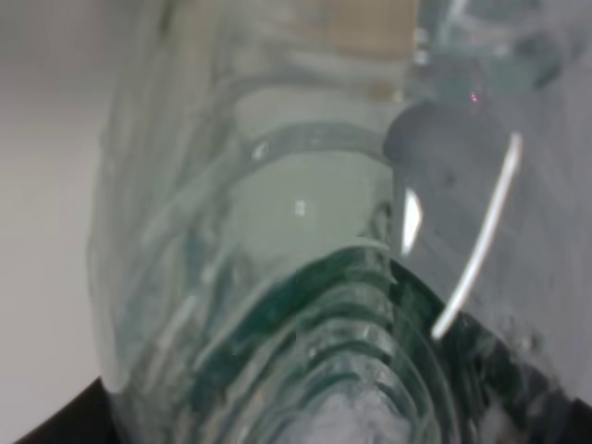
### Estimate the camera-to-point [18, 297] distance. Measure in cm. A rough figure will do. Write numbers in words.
twenty-two centimetres

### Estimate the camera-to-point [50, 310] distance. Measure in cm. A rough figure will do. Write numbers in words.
twenty-three centimetres

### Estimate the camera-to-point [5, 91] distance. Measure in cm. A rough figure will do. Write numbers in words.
twenty-two centimetres

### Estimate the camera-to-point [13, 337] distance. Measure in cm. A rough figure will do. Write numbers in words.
twenty-two centimetres

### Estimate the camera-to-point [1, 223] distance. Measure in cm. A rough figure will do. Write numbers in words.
twenty-one centimetres

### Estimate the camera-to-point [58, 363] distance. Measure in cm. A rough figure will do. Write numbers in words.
twenty-four centimetres

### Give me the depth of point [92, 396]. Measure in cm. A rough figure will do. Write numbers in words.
nine centimetres

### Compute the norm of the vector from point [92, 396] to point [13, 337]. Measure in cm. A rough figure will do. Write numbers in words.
fifteen centimetres

